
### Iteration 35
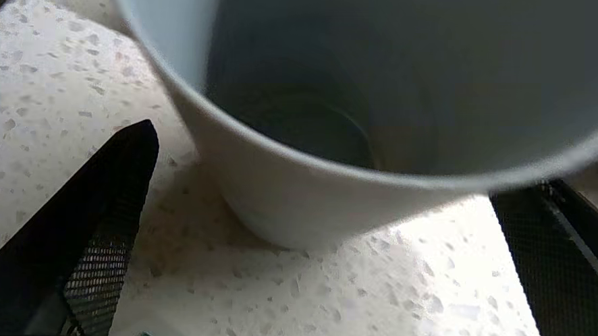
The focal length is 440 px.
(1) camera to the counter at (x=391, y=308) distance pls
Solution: It's about 15.2 cm away.
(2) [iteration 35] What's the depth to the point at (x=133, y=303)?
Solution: That's 14.2 cm.

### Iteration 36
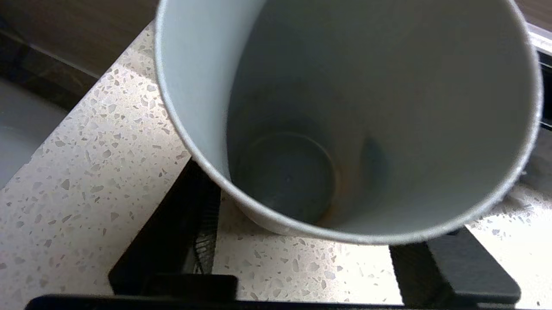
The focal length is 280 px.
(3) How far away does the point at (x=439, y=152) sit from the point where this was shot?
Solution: Approximately 6.4 cm.
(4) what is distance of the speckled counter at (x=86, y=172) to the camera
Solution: About 14.9 cm from the camera.
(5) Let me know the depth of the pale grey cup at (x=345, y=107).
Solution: It's 10.2 cm away.
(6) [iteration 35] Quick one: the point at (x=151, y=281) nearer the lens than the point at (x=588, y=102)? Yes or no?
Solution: No

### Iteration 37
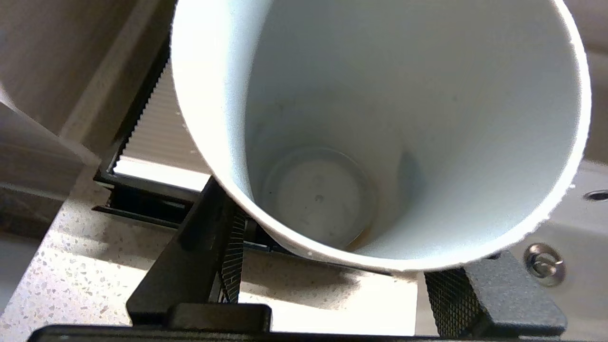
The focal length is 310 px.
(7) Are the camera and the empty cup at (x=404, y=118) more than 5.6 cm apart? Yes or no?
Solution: Yes
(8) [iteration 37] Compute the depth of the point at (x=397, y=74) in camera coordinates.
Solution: 10.1 cm.
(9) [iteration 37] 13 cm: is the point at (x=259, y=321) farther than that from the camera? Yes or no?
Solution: No
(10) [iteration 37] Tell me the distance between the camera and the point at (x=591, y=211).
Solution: The depth is 42.0 cm.
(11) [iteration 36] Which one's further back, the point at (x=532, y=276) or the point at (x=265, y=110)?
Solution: The farther one is the point at (x=532, y=276).
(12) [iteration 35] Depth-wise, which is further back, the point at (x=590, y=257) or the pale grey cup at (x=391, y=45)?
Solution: That's the pale grey cup at (x=391, y=45).
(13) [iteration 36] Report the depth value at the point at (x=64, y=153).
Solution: Approximately 15.2 cm.
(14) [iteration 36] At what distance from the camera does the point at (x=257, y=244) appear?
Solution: The depth is 14.5 cm.
